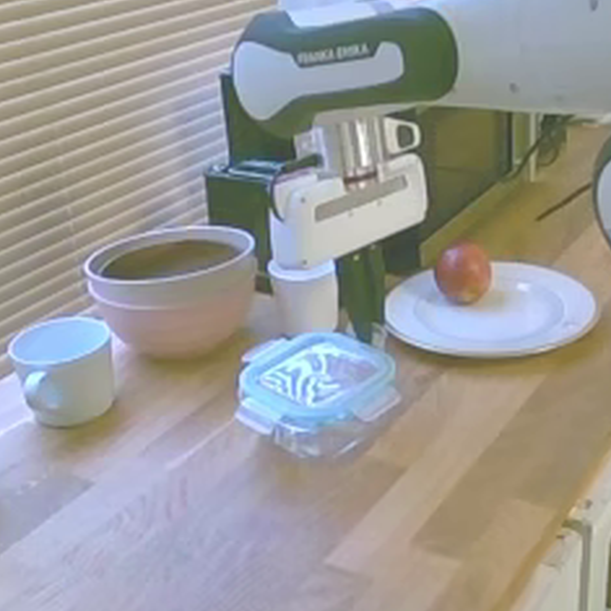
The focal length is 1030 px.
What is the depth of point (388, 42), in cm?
69.4
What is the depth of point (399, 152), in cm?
98.6
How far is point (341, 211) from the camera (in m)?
0.958
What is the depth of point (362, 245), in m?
0.995
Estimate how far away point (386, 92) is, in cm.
70.9
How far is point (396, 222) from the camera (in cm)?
101.8
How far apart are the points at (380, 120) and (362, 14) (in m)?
0.137
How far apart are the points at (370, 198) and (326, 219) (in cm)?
6.4
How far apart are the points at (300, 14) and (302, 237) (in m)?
0.199
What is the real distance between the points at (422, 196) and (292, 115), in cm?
27.3
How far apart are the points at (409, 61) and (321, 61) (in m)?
0.090
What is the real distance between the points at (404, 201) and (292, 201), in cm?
15.4
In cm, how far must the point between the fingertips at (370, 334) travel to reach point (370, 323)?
2.1
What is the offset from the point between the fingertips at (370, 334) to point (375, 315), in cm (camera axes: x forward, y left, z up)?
-1.2, -0.5, 1.8
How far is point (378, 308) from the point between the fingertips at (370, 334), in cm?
3.0
